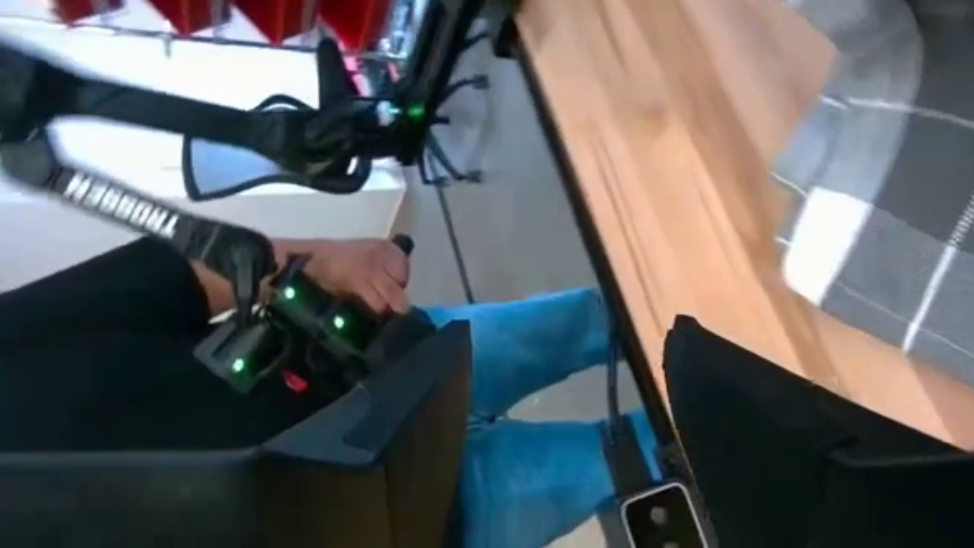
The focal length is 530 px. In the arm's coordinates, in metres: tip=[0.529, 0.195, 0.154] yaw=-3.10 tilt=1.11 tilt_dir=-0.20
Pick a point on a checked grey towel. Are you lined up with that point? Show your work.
Checked grey towel: pixel (913, 160)
Going straight down, the gripper lands at: (961, 277)
Offset right in the image ≈ -0.018 m
Offset up in the image ≈ 0.040 m
Image right, in the arm's axes = (cos(yaw), sin(yaw)) = (cos(-3.10), sin(-3.10)) = (-0.999, -0.042)
Image up, in the arm's axes = (-sin(yaw), cos(yaw)) = (0.042, -0.999)
Move = offset right × image right + offset up × image up = -0.018 × (-0.999, -0.042) + 0.040 × (0.042, -0.999) = (0.020, -0.039) m
Goal = tip + move = (0.529, 0.195) + (0.020, -0.039) = (0.549, 0.156) m
Distance to move = √(0.020² + (-0.039)²) = 0.044 m
Lined up (within 0.02 m)? 0.044 ≥ 0.02, so no
